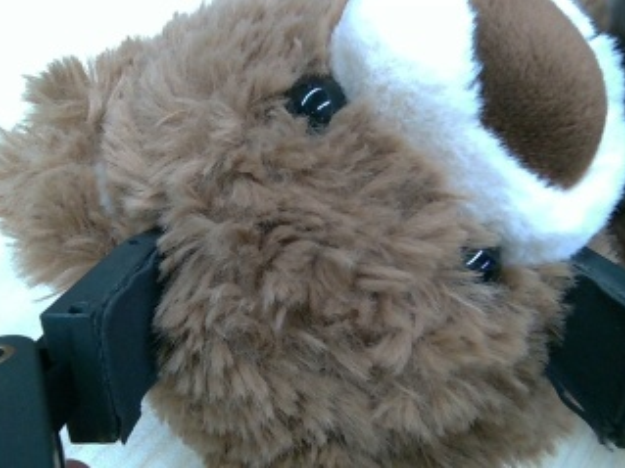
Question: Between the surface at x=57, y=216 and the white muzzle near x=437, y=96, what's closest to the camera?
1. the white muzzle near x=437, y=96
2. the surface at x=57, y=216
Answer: 1

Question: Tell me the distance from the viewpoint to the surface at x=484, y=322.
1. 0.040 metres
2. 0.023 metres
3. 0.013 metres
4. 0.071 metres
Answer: 4

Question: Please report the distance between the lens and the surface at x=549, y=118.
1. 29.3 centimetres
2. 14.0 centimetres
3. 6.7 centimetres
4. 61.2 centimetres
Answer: 3

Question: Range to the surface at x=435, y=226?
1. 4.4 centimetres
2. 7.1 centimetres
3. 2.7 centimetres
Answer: 2

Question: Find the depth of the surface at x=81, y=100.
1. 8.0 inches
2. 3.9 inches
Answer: 2

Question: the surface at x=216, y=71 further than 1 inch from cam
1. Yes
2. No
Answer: 1

